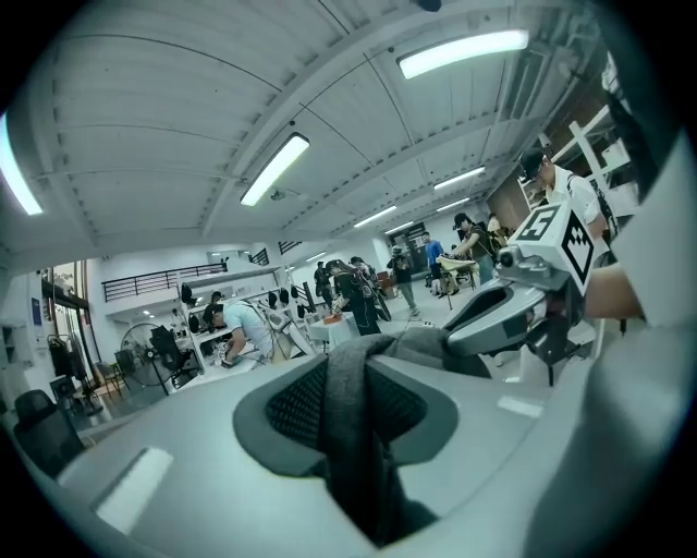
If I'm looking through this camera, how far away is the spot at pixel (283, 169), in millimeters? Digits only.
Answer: 1534
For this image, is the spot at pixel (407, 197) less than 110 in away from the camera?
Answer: No
